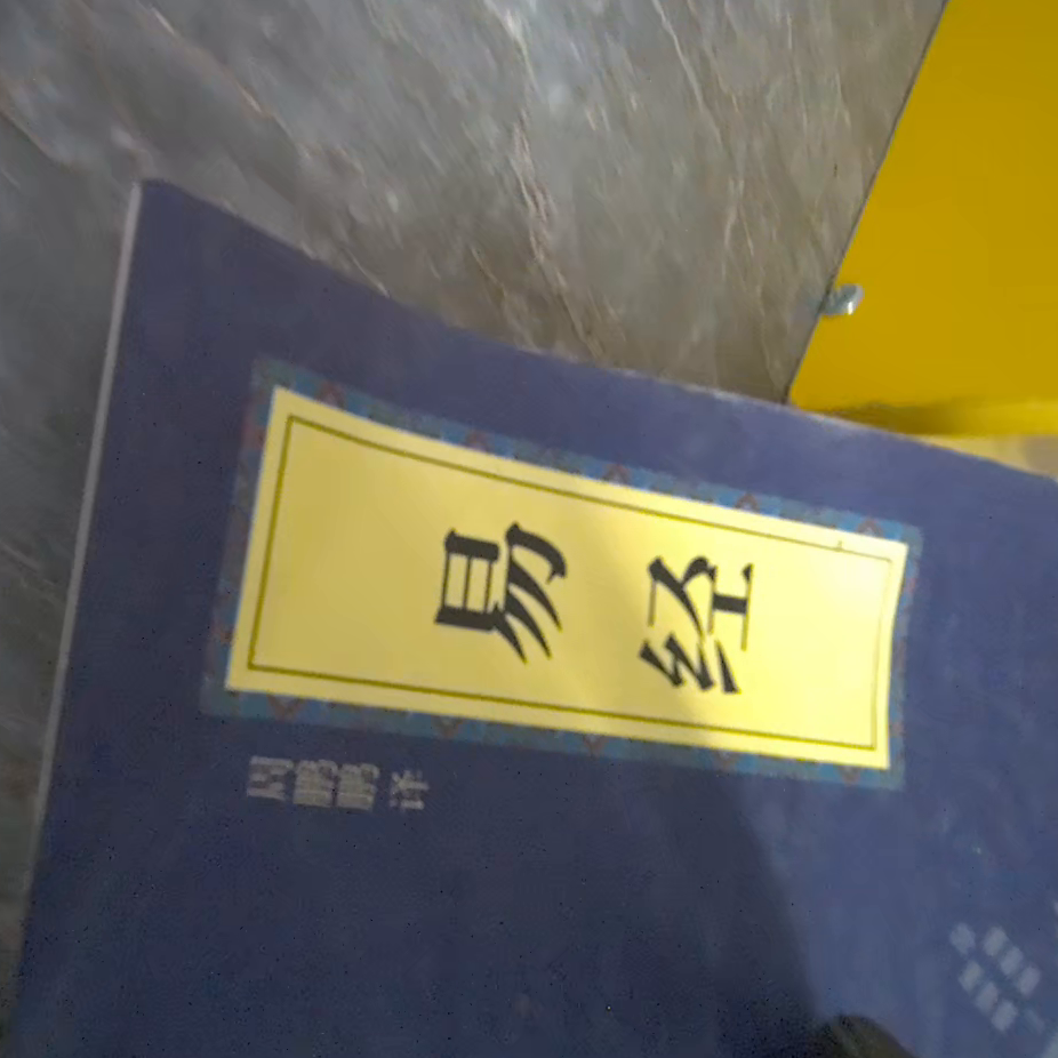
Is the yellow label narrow enough for the jaws at an opening of 0.01 meters?
A) No B) Yes
Answer: A
How do I get the navy book @ x=612, y=724 to the location of the yellow label @ x=459, y=582? Answer in camera directions: left/right, up/down, forward/back. Roughly is fine.
Answer: left 0.02 meters; up 0.02 meters; back 0.00 meters
